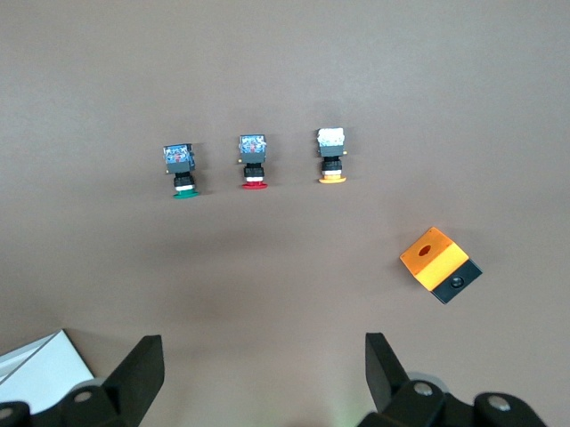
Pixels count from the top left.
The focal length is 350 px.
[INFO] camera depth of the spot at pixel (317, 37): 46.6 centimetres
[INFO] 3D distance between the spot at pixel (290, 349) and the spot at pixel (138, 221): 33.3 centimetres
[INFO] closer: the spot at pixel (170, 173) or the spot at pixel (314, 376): the spot at pixel (170, 173)
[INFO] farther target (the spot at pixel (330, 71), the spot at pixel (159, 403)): the spot at pixel (159, 403)
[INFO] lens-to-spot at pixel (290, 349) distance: 59.9 centimetres
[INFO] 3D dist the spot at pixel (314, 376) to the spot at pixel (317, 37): 55.1 centimetres
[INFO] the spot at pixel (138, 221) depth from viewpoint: 54.3 centimetres
